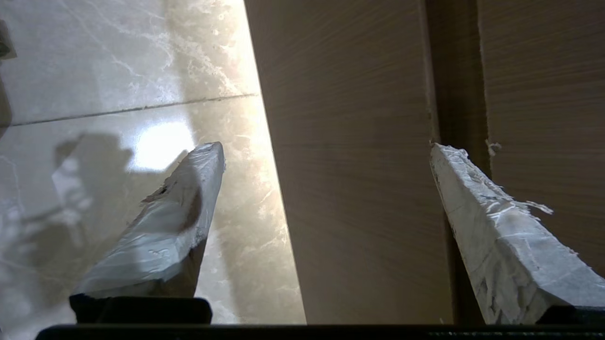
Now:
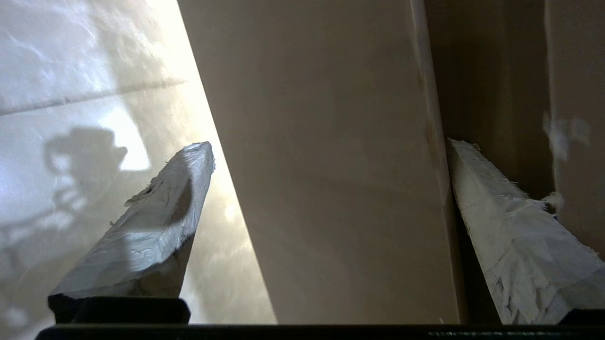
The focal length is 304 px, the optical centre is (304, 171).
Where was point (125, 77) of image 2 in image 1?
[191, 90]
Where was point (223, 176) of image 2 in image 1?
[260, 179]
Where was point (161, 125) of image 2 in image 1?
[214, 132]
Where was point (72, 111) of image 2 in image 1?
[148, 115]
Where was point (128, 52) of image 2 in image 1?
[195, 70]
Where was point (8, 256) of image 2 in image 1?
[89, 228]
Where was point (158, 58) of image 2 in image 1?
[217, 76]
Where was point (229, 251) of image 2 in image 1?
[259, 245]
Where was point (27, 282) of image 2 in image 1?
[100, 251]
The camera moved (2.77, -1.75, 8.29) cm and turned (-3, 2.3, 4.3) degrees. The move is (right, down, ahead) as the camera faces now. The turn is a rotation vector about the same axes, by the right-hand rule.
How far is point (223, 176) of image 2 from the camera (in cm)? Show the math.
Match in image 1: (260, 179)
Lens distortion: small
Corrected for the turn = (260, 179) rotated by (3, -2.3, -4.3) degrees = (248, 167)
Parallax in x = 248 - 223 = 25 px
Pixels from centre = 248 - 304 = -56 px
Depth = (focal length · move right - pixels from centre · move ahead) / parallax = (304 · 2.77 - (-56) · 8.29) / 25 = (842.08 - (-464.24)) / 25 = 1306.32 / 25 = 52.3 cm
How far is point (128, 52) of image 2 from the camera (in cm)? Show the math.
Match in image 1: (195, 70)
Lens distortion: small
Corrected for the turn = (195, 70) rotated by (3, -2.3, -4.3) degrees = (171, 60)
Parallax in x = 171 - 128 = 43 px
Pixels from centre = 171 - 304 = -133 px
Depth = (focal length · move right - pixels from centre · move ahead) / parallax = (304 · 2.77 - (-133) · 8.29) / 43 = (842.08 - (-1102.57)) / 43 = 1944.65 / 43 = 45.2 cm
